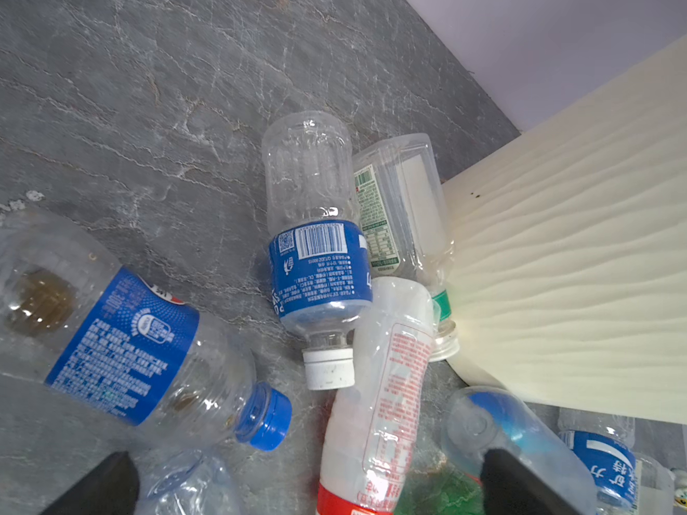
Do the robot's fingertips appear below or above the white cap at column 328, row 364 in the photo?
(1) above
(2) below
2
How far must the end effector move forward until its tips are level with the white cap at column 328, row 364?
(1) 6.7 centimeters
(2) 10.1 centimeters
2
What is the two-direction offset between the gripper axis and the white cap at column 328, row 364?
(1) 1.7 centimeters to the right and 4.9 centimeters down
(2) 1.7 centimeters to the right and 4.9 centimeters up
1
